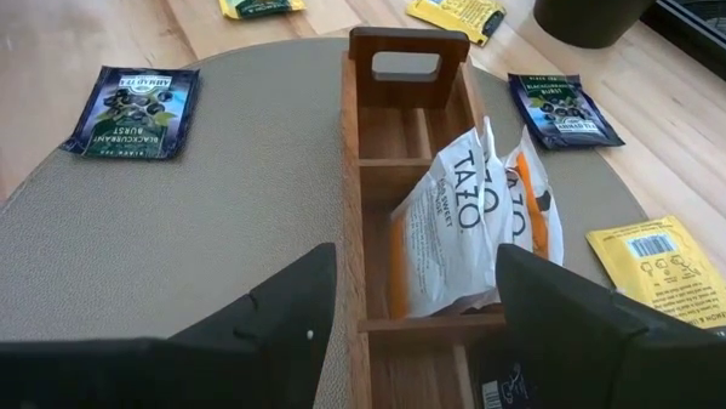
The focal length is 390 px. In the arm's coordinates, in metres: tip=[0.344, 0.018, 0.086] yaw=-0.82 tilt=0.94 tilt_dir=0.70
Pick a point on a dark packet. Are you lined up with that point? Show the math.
Dark packet: at (136, 117)
Where the gripper would land if it went straight down: (403, 314)
Offset right in the image ≈ -0.161 m
Offset up in the image ≈ 0.127 m
Image right, in the arm's axes = (cos(yaw), sin(yaw)) = (cos(-0.82), sin(-0.82)) = (0.682, -0.731)
Image up, in the arm's axes = (-sin(yaw), cos(yaw)) = (0.731, 0.682)
Move = offset right × image right + offset up × image up = -0.161 × (0.682, -0.731) + 0.127 × (0.731, 0.682) = (-0.017, 0.204) m
Target = tip + move = (0.344, 0.018) + (-0.017, 0.204) = (0.327, 0.222) m
Length of the move = √((-0.017)² + 0.204²) = 0.205 m
Lined up (within 0.02 m)? 0.205 ≥ 0.02, so no
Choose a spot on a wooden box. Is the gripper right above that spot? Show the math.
Wooden box: at (407, 112)
Where the gripper would land if it went straight down: (403, 314)
Offset right in the image ≈ 0.010 m
Offset up in the image ≈ 0.147 m
Image right, in the arm's axes = (cos(yaw), sin(yaw)) = (cos(-0.82), sin(-0.82)) = (0.682, -0.731)
Image up, in the arm's axes = (-sin(yaw), cos(yaw)) = (0.731, 0.682)
Move = offset right × image right + offset up × image up = 0.010 × (0.682, -0.731) + 0.147 × (0.731, 0.682) = (0.114, 0.093) m
Target = tip + move = (0.344, 0.018) + (0.114, 0.093) = (0.458, 0.111) m
Length of the move = √(0.114² + 0.093²) = 0.147 m
Lined up (within 0.02 m)? 0.147 ≥ 0.02, so no
